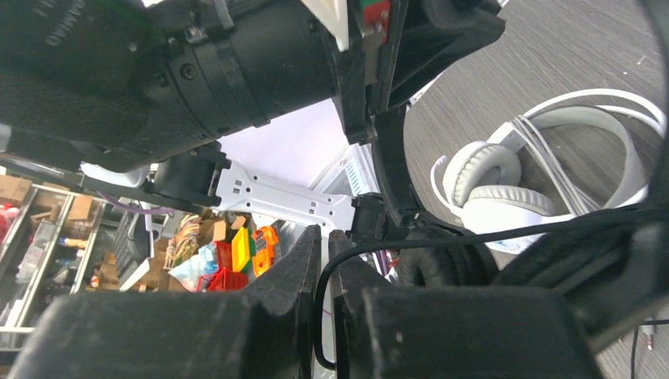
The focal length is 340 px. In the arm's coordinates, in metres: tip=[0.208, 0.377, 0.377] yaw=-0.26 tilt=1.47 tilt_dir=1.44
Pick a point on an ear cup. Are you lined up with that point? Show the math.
Ear cup: at (483, 165)
Where the gripper would land if it went straight down: (419, 265)
Gap right in the image ≈ -0.039 m (as if seen from straight overhead; perspective puts the point's pixel right of the landing spot)
Gap up in the image ≈ 0.177 m
Image right, in the arm's axes = (cos(yaw), sin(yaw)) = (cos(-0.26), sin(-0.26)) = (0.966, -0.257)
Image up, in the arm's axes = (-sin(yaw), cos(yaw)) = (0.257, 0.966)
Move = gap right × image right + gap up × image up = -0.039 × (0.966, -0.257) + 0.177 × (0.257, 0.966) = (0.008, 0.181) m
Target = tip + move = (0.208, 0.377) + (0.008, 0.181) = (0.216, 0.558) m
Length of the move = √(0.008² + 0.181²) = 0.181 m
Lined up (within 0.02 m)? 0.181 ≥ 0.02, so no
